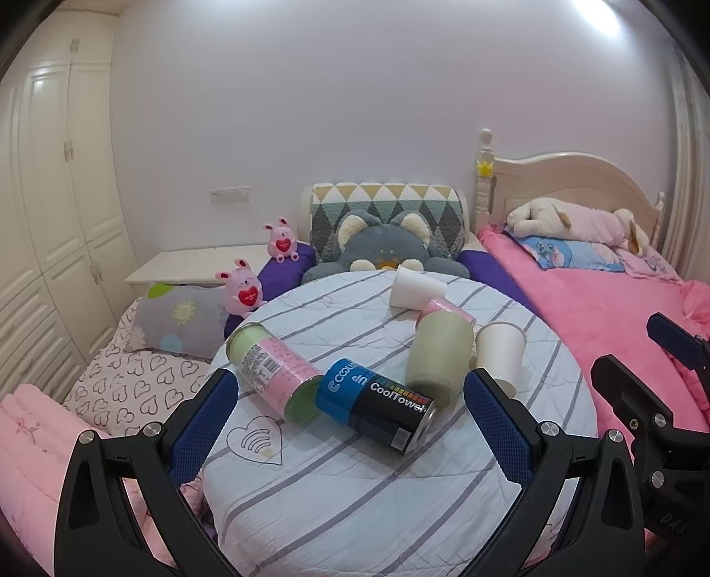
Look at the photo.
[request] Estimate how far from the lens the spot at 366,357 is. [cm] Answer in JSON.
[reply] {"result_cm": 36.6}
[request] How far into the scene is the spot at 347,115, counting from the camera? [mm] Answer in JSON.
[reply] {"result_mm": 1054}
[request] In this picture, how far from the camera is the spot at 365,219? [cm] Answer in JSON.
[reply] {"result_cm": 104.0}
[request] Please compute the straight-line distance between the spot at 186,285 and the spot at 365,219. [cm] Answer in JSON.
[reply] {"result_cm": 90.1}
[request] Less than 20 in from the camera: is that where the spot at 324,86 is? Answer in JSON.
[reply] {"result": false}
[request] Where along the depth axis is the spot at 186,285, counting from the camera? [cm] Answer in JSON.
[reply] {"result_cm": 117.1}
